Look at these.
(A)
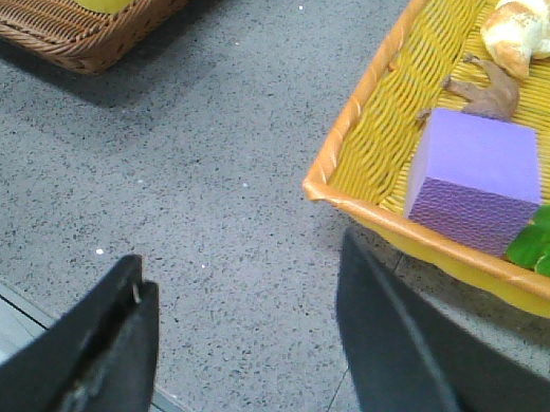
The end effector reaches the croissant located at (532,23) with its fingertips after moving 0.230 m right, 0.016 m up and 0.326 m forward.
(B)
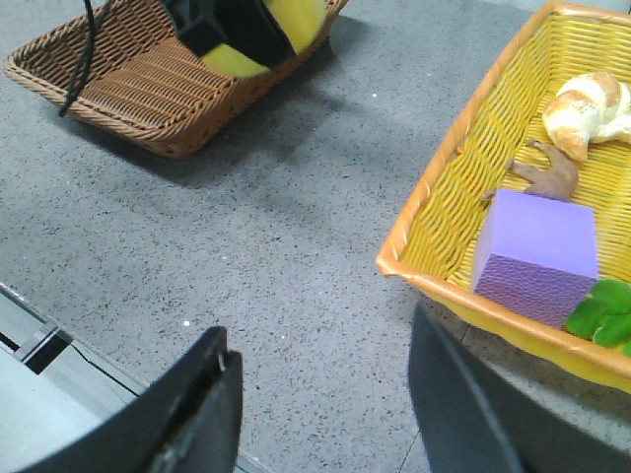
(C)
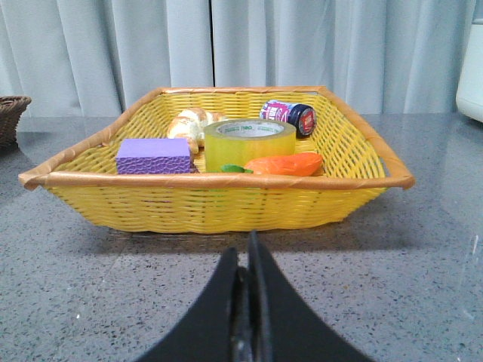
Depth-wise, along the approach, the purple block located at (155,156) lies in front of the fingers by 0.197 m.
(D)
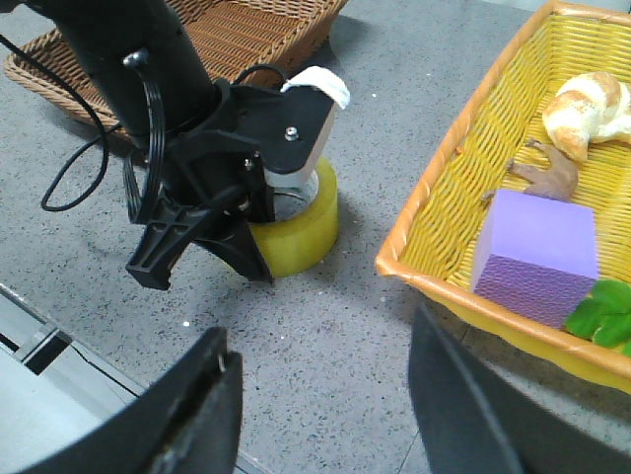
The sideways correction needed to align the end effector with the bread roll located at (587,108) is 0.227 m right.
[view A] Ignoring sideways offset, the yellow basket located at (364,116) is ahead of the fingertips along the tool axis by 0.232 m.
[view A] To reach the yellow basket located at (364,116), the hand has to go right.
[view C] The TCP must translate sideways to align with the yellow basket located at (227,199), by 0.013 m left.
